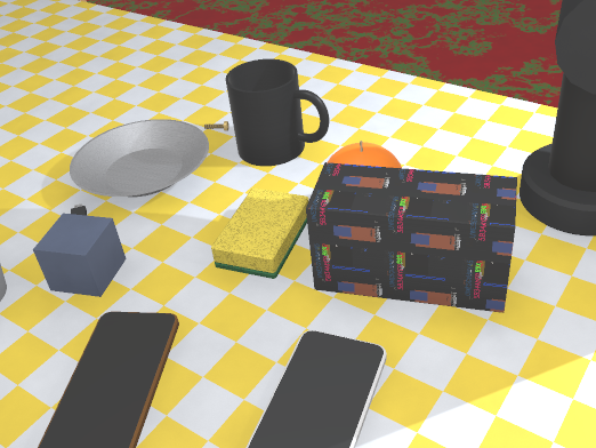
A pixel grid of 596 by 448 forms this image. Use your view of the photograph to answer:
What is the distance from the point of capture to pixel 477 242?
516 millimetres

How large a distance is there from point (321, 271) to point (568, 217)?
226mm

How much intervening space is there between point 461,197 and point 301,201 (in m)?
0.173

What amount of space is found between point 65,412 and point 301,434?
0.577 ft

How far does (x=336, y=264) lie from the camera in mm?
569

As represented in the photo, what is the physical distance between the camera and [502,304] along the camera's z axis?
54.8 centimetres

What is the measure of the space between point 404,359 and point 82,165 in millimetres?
422

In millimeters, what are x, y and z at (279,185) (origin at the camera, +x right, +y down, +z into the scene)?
(-20, -40, 720)

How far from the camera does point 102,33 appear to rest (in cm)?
107.9

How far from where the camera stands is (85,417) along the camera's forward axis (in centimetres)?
50.5

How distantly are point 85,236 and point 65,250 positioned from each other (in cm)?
2.2

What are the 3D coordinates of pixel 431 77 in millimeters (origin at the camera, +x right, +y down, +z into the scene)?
(424, -468, 2183)

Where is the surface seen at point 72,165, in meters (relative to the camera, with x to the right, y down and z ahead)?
(-0.242, -0.063, 0.745)

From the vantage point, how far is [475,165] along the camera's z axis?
717 millimetres

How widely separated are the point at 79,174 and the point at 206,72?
10.90 inches

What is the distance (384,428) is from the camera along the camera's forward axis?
48.3 centimetres

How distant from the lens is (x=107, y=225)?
61.3cm

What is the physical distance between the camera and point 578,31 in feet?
1.683
